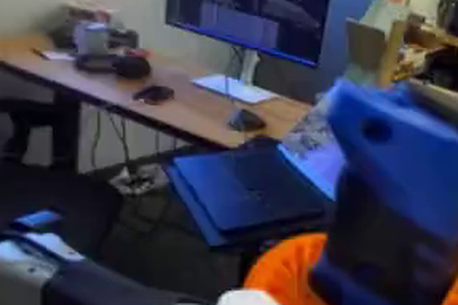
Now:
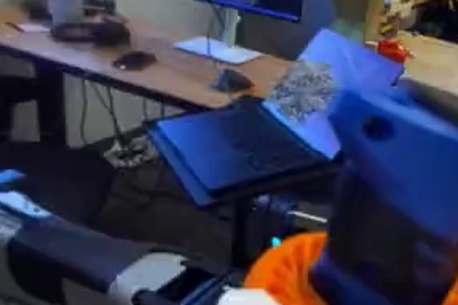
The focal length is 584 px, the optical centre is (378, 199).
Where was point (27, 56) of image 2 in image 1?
[49, 83]
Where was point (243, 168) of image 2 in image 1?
[256, 211]
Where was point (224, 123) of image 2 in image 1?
[238, 164]
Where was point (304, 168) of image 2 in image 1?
[315, 214]
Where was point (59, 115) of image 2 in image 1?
[73, 142]
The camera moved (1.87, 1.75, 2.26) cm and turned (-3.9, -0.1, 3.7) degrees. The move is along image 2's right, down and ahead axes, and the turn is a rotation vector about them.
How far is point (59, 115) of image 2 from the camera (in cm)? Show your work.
In image 1: (73, 142)
Lens distortion: small
Without the rotation = (73, 142) rotated by (3.9, 0.1, -3.7) degrees = (68, 122)
Disparity in x = 68 - 59 = 9 px, too small to triangulate
Depth by eye ≈ 213.3 cm
